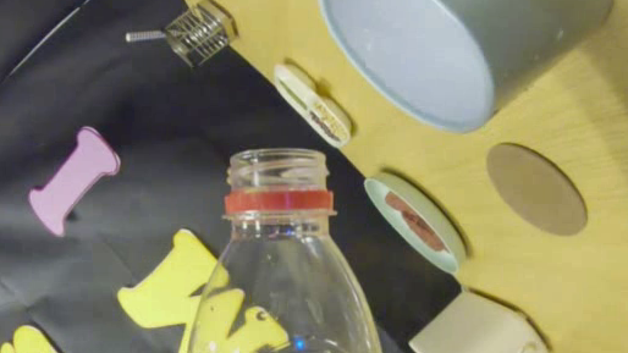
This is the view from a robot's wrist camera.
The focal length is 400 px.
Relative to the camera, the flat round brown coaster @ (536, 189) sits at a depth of 28.7 cm.
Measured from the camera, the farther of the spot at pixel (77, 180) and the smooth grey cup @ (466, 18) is the spot at pixel (77, 180).
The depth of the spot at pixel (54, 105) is 89.8 cm.
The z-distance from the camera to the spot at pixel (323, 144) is 84.6 cm.
